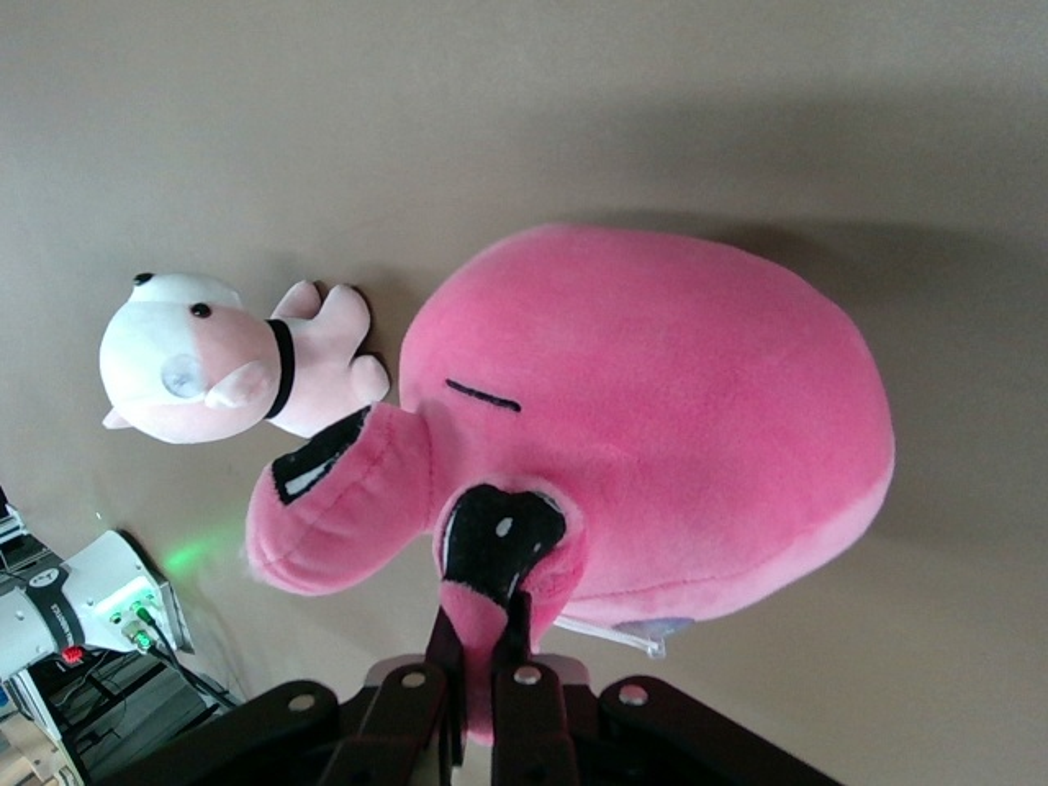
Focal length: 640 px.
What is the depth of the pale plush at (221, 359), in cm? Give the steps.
Physical size ≈ 17.7 cm
Edge pixels: (100, 359), (377, 359)
Apparent size = 377 − 100 = 277 px
Distance = focal length × physical size ÷ apparent size = 640 × 17.7 ÷ 277 = 40.9 cm
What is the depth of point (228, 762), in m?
0.094
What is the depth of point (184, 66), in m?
0.499
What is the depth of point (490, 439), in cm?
19.0
